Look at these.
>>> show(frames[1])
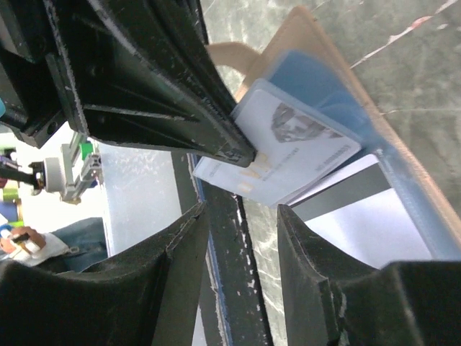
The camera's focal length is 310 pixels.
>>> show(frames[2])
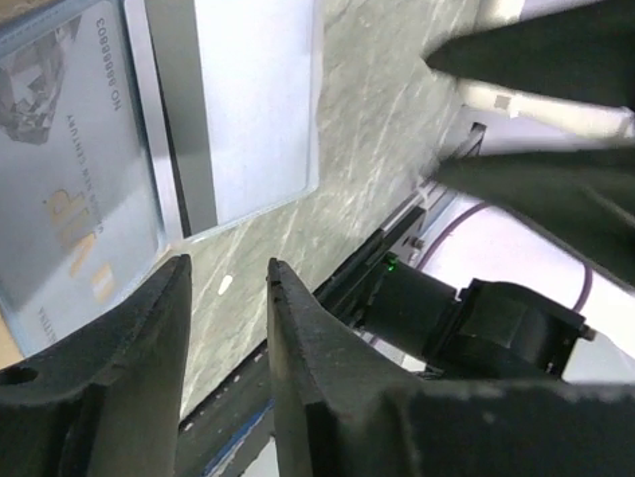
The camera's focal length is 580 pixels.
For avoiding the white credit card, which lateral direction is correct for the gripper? Right.
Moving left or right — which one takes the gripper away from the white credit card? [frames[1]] Left.
